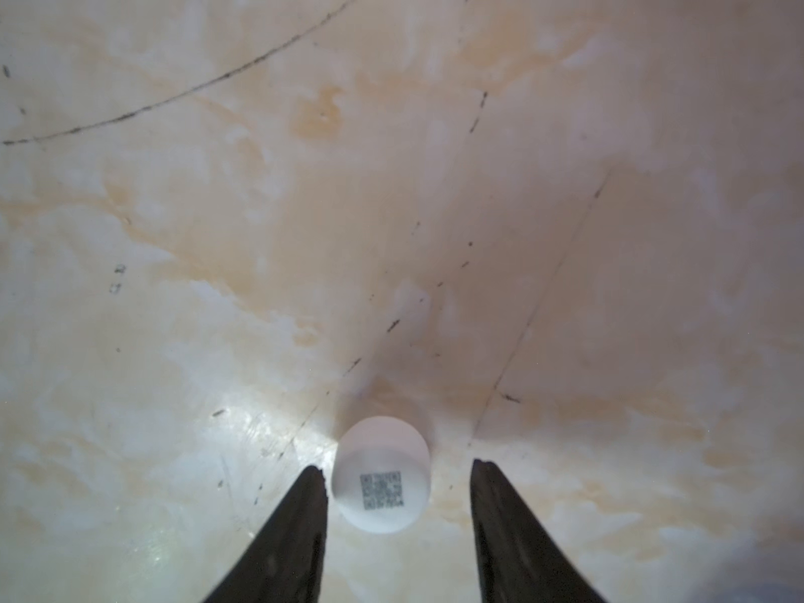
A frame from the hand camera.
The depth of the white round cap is ten centimetres.
